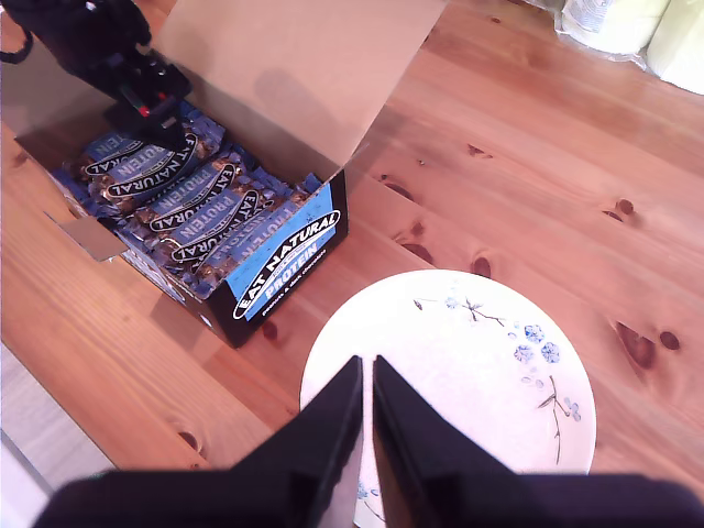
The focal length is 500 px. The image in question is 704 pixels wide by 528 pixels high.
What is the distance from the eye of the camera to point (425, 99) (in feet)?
1.761

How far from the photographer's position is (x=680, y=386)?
1.205 feet

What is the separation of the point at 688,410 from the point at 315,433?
1.214 feet

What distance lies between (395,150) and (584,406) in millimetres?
293

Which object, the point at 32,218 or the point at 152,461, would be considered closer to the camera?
the point at 152,461

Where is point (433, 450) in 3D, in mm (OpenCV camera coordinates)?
(12, 31, 84)

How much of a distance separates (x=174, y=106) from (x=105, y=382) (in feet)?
0.702

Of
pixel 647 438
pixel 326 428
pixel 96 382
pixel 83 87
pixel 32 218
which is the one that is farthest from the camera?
pixel 32 218

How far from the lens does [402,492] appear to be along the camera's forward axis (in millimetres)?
87

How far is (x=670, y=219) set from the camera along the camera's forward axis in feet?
1.465

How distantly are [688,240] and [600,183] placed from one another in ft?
0.292

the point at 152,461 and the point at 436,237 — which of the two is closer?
the point at 152,461

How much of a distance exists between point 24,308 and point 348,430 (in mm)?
425

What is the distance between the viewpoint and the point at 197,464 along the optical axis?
0.349m

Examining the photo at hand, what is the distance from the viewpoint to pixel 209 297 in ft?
1.038

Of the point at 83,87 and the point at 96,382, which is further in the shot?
the point at 83,87

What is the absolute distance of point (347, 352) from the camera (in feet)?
1.206

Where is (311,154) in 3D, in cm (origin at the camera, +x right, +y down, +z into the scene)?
(-3.7, -8.8, 38.7)

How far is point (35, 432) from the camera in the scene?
14.31 inches

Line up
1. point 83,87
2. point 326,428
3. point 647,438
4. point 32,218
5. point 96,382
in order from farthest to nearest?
point 32,218 > point 83,87 > point 96,382 > point 647,438 > point 326,428

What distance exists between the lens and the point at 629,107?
52.3 centimetres

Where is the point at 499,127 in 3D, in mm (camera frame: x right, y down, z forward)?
(144, -144, 513)

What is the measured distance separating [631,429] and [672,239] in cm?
18.0
